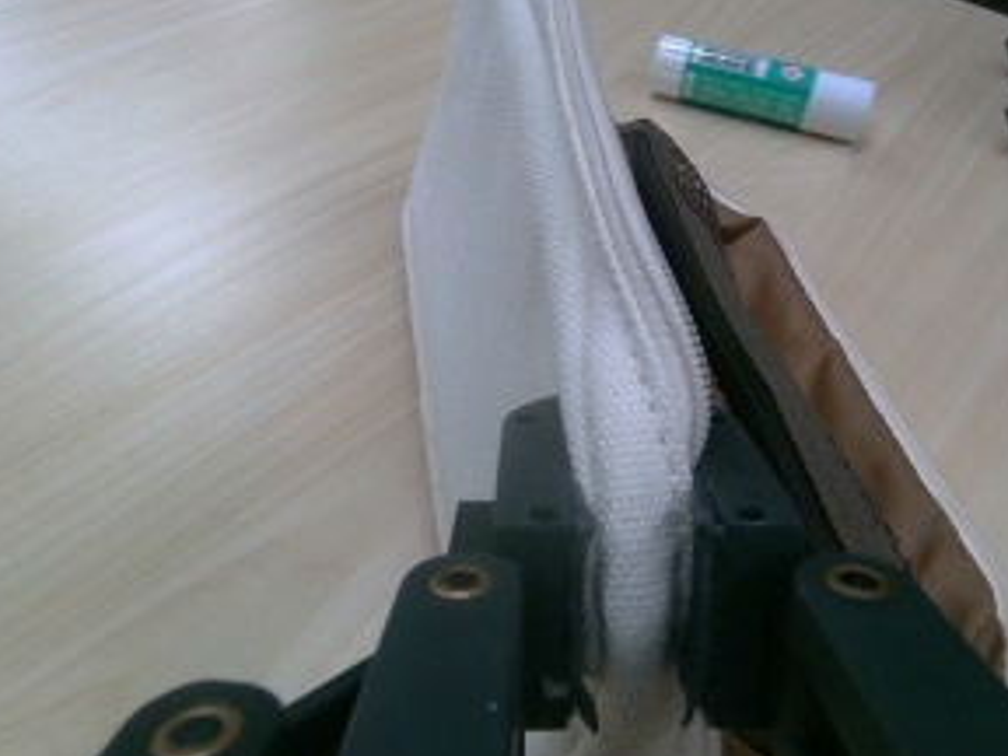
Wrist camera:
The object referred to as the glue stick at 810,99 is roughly 97mm long.
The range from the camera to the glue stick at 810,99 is 333mm.
